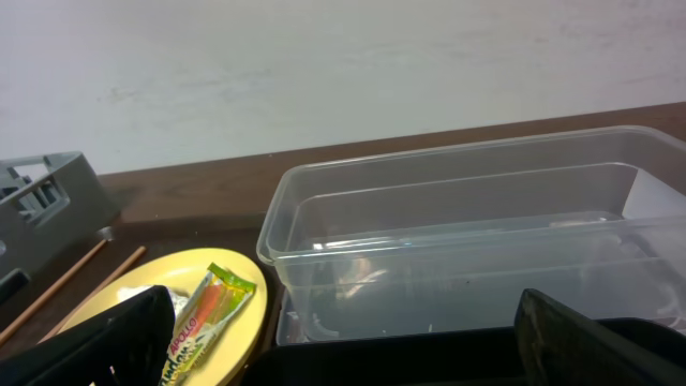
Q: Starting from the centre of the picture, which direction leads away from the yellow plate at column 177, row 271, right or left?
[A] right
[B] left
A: [A] right
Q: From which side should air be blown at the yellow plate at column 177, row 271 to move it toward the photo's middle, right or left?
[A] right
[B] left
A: [B] left
